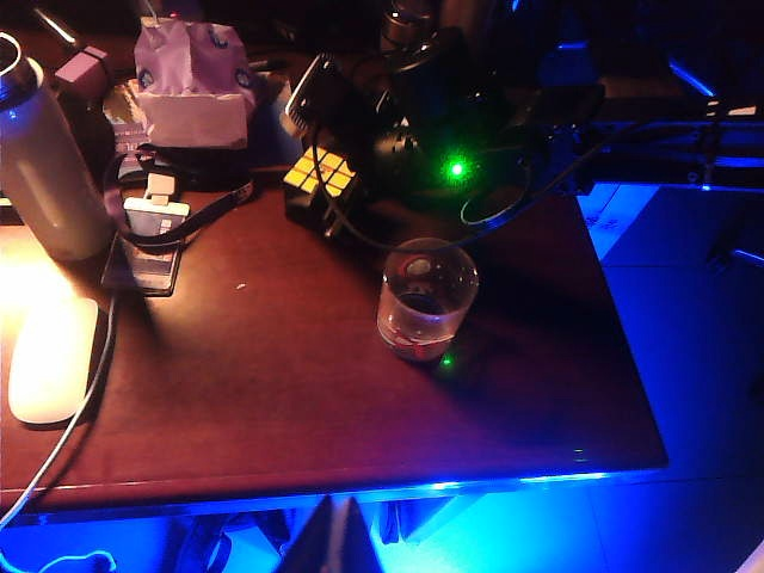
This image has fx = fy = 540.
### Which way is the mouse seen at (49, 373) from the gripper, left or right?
Left for the mouse seen at (49, 373).

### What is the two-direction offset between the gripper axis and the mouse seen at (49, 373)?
Move 27.2 centimeters left and 19.5 centimeters down.

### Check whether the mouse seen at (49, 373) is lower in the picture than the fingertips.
No.

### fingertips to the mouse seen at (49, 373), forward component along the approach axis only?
Around 28.6 centimeters to go.

